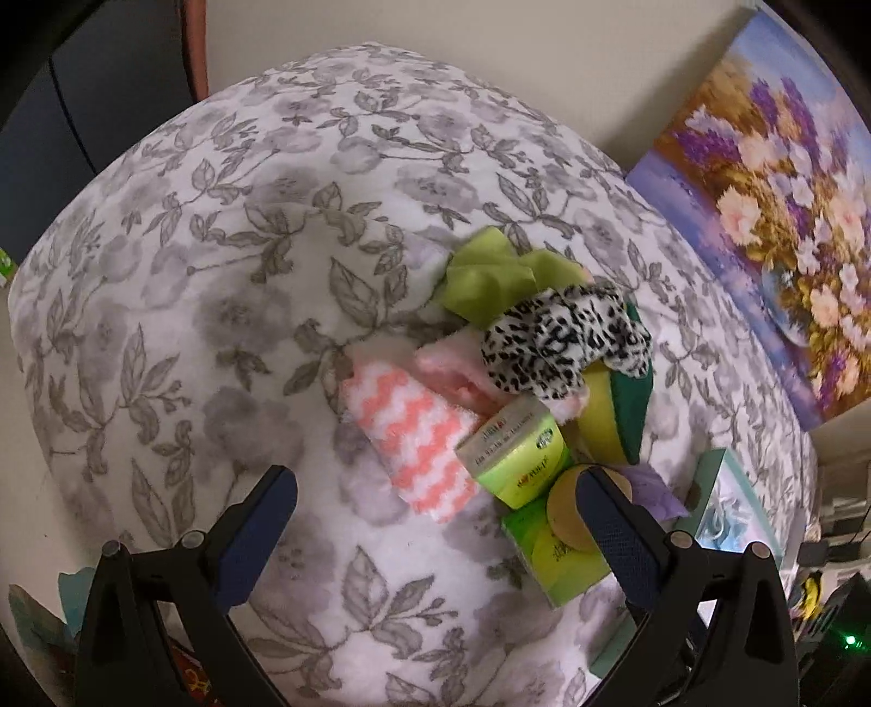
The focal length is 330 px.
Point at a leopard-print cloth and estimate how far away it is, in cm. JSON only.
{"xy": [545, 340], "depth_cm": 13.7}
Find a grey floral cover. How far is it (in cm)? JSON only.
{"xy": [191, 305], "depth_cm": 18.2}
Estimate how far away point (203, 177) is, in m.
0.21
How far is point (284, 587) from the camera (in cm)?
14.9
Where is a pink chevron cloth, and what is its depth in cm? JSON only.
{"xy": [415, 430], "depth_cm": 15.4}
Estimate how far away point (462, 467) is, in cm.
16.5
